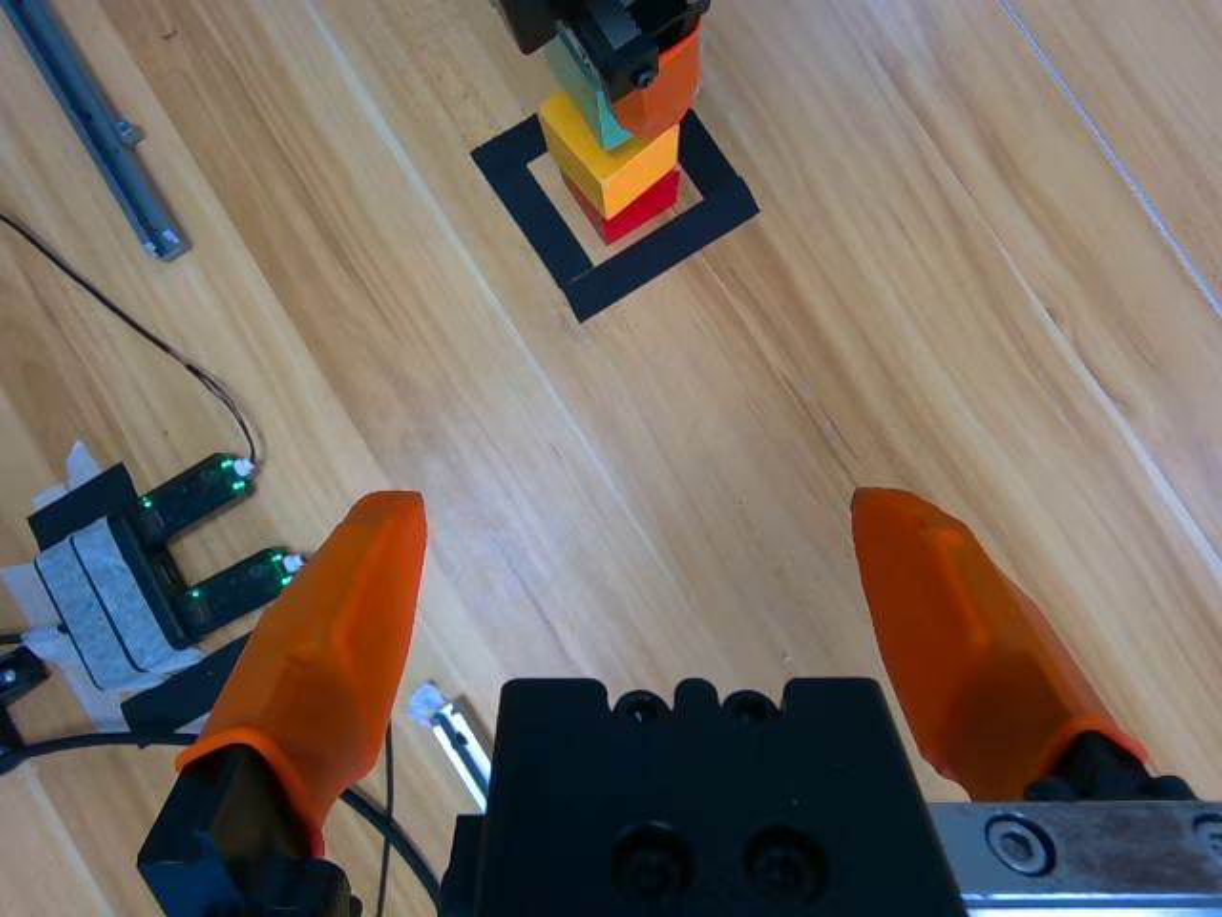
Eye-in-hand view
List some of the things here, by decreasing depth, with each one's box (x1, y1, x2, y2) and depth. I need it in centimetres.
- metal rail: [0, 0, 189, 262]; 35.9 cm
- red block: [561, 166, 682, 245]; 34.0 cm
- yellow block: [538, 90, 680, 218]; 28.7 cm

